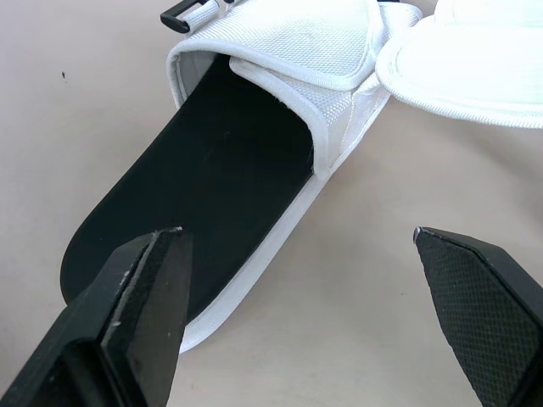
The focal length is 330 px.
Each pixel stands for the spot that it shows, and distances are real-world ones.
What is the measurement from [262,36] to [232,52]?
0.052 ft

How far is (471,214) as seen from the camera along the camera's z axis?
5.20 inches

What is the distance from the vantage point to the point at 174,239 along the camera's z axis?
0.082m

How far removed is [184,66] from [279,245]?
91 mm

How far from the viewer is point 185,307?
87 mm

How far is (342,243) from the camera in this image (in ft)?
0.425

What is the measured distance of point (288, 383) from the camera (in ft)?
0.375

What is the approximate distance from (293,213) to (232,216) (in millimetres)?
24

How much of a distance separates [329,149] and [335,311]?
60 millimetres

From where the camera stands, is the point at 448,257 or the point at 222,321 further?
the point at 222,321

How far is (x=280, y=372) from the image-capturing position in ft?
0.380

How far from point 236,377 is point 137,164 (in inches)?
3.70

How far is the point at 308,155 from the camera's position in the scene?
135mm

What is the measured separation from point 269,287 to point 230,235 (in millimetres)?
25

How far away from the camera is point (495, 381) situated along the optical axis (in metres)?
0.066

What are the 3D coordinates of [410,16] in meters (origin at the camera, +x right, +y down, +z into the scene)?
(0.067, -0.091, 0.159)

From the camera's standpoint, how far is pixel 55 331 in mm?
56

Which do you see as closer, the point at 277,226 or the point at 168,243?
the point at 168,243

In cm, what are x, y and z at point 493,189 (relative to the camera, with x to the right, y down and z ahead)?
(9.1, -0.6, 13.5)

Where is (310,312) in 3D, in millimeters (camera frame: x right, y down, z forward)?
(14, 39, 121)
